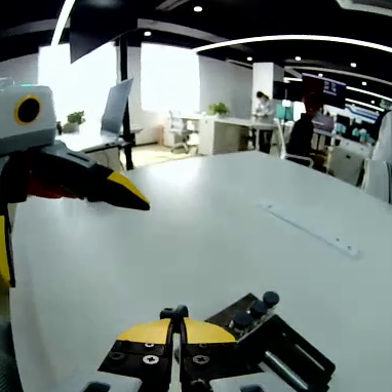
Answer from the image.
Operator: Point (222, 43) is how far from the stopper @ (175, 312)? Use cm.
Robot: About 547.7cm
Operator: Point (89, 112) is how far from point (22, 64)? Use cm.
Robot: About 178.6cm
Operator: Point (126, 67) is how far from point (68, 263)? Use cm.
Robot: About 86.5cm
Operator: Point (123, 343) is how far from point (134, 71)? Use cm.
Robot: About 502.6cm
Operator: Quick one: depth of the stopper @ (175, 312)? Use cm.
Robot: About 11.5cm
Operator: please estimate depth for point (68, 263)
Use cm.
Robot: About 31.3cm
